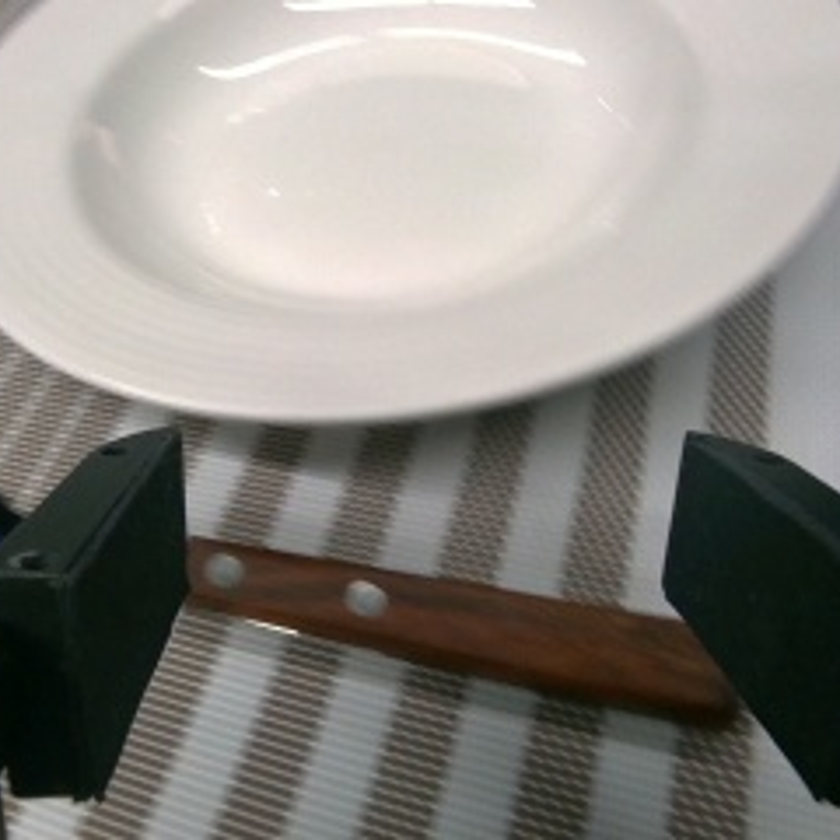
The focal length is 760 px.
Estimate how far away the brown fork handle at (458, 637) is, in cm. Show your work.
Physical size ≈ 1.5 cm
Edge pixels: (452, 671), (470, 585)
Size in the image = √((470 − 452)² + (671 − 585)²) = 88 px
Distance = focal length × physical size / size in the image = 760 × 1.5 / 88 = 13.0 cm
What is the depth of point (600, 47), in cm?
20.6
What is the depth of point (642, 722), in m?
0.126
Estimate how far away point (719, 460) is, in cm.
8.6
